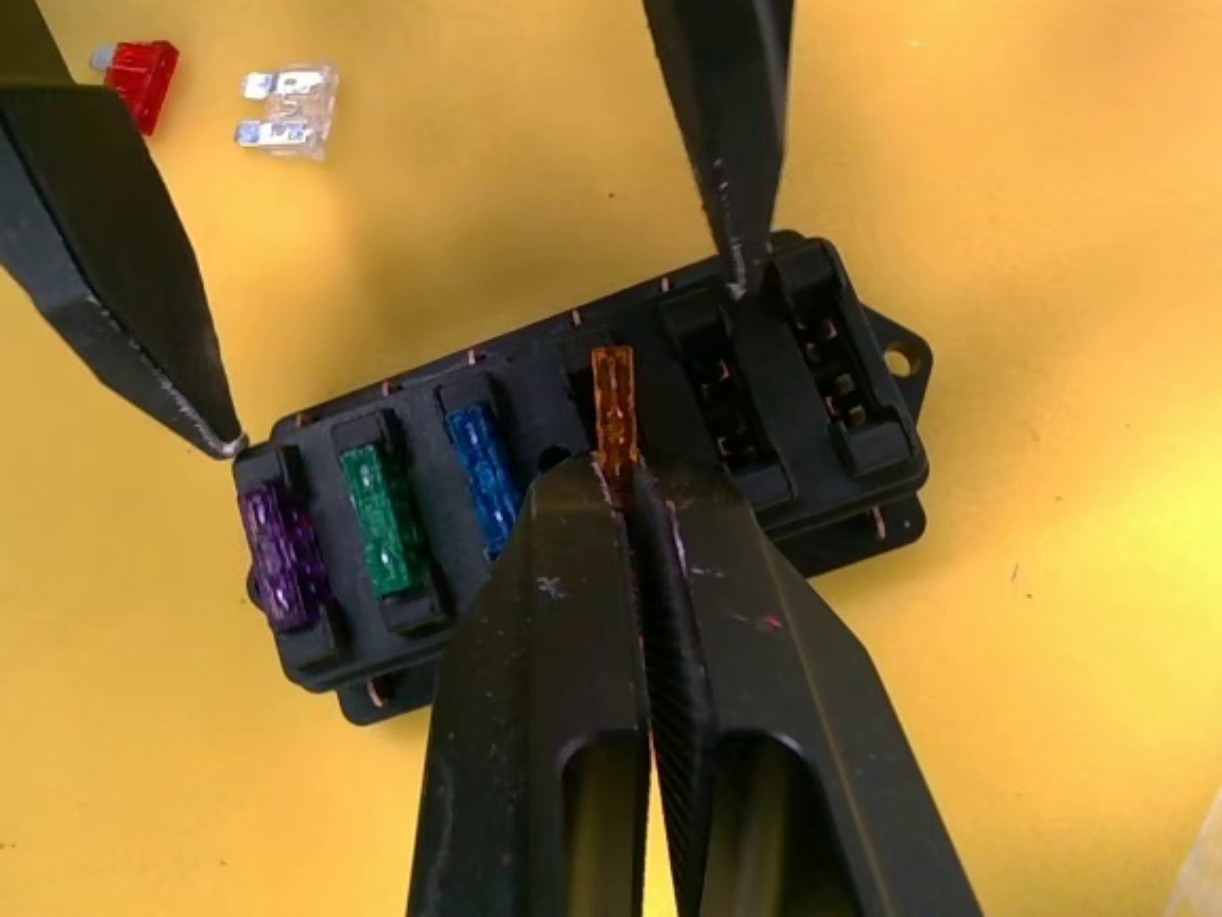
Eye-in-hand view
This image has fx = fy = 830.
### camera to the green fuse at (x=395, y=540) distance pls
112mm

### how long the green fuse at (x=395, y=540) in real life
21mm

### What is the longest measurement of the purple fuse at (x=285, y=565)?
20mm

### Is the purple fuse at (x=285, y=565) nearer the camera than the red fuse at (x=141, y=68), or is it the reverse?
the purple fuse

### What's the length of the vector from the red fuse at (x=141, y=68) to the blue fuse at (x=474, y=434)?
105mm

